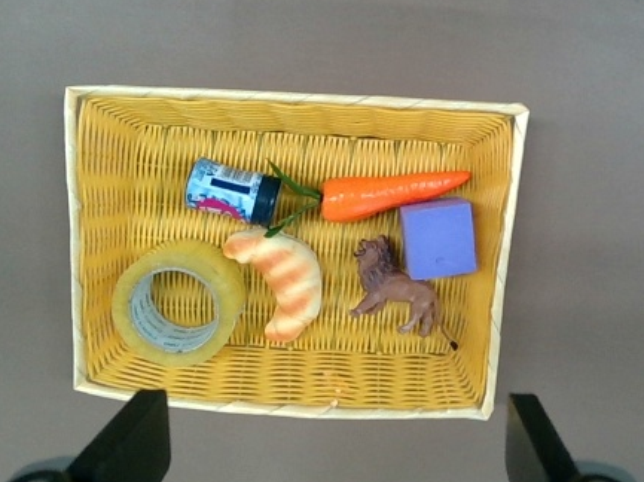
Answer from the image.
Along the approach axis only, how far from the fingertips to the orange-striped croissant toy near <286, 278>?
Around 14.4 inches
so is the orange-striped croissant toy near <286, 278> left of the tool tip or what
Yes
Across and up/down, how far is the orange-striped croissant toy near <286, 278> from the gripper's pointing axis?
Left 2.9 inches, down 2.3 inches
